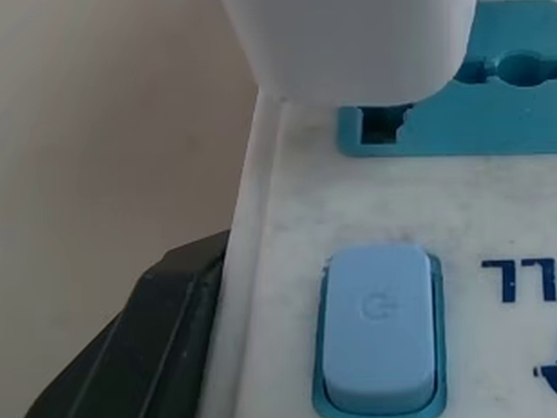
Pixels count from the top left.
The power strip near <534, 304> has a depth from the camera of 0.073 m.
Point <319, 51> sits 0.074 m from the camera.
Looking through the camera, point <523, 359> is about 0.070 m away.
